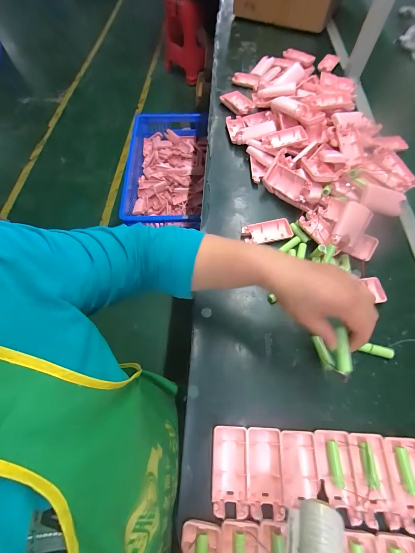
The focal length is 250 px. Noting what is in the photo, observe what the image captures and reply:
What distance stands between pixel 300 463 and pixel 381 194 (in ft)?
1.49

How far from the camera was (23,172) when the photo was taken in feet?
6.15

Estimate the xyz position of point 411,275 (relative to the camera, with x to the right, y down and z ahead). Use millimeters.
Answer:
(360, -2, 436)

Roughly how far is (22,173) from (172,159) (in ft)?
4.41

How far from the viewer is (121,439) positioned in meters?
0.24

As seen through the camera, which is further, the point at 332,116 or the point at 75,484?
the point at 332,116

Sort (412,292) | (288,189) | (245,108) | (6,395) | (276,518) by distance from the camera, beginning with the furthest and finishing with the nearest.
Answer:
(245,108) > (288,189) > (412,292) > (276,518) > (6,395)

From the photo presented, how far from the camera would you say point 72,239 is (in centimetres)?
28.3

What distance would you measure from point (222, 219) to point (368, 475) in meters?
0.46

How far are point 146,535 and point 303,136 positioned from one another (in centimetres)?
69.9

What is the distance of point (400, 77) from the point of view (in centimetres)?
72.9

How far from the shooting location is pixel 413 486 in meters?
0.31

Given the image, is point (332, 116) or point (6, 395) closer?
point (6, 395)

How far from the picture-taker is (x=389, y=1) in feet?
1.85

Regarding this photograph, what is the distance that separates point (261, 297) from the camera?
44.1 centimetres

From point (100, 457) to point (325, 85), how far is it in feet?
2.82

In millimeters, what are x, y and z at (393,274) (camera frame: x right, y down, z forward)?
(333, -4, 444)

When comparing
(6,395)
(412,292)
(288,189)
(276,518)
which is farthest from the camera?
(288,189)

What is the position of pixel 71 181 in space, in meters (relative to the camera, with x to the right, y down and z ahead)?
(-1.010, -0.711, 1.845)

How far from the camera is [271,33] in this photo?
35.26 inches

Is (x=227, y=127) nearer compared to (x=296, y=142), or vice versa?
(x=296, y=142)

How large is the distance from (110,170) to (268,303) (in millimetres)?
1772

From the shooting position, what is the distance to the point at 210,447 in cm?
34.4
